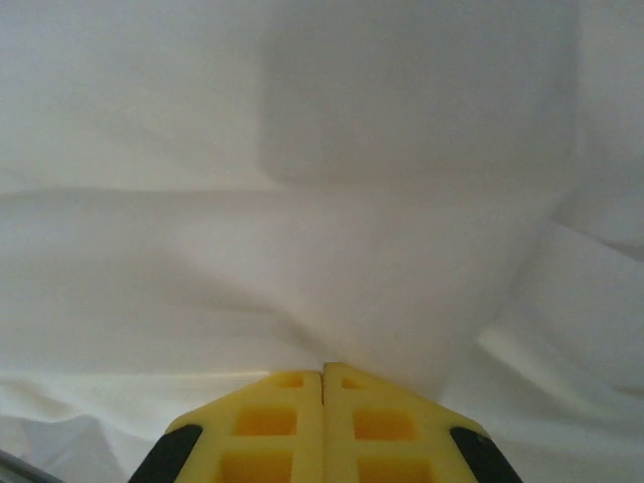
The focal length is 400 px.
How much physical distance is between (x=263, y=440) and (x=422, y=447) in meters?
0.024

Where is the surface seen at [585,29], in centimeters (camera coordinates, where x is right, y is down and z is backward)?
(6.1, -4.9, -9.0)

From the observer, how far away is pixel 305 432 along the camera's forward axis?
63mm

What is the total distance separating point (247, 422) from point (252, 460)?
12 mm

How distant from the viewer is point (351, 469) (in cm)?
5.4

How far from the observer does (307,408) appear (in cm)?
7.0

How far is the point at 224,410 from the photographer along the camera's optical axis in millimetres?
69

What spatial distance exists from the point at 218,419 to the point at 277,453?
0.013 meters

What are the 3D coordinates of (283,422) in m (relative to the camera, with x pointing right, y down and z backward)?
(-0.007, 0.033, -0.073)

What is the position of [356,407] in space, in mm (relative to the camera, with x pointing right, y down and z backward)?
(7, 30, -71)

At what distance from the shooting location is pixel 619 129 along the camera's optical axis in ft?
0.301

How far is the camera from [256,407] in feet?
0.235

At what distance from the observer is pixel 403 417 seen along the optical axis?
70 mm

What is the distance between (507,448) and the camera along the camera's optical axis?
118 millimetres

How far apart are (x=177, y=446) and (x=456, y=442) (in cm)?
4.2

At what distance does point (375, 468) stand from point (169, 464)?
0.098 feet

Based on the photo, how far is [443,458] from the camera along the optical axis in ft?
0.184
